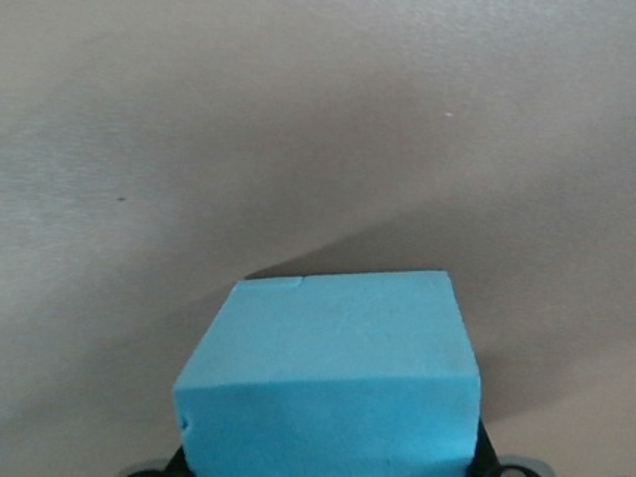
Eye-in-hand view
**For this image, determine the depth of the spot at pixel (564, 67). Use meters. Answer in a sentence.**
The estimated depth of the spot at pixel (564, 67) from the camera is 0.149 meters.

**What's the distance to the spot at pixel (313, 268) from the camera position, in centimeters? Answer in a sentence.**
The camera is separated from the spot at pixel (313, 268) by 17.5 centimeters.

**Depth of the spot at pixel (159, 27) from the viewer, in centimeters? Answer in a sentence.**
Relative to the camera, the spot at pixel (159, 27) sits at a depth of 15.6 centimeters.

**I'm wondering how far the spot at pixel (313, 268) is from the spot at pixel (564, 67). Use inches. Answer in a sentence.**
The estimated distance from the spot at pixel (313, 268) to the spot at pixel (564, 67) is 3.6 inches.

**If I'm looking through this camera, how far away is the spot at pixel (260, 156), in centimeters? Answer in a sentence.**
From the viewpoint of this photo, the spot at pixel (260, 156) is 16.5 centimeters away.

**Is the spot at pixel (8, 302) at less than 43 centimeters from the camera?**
yes

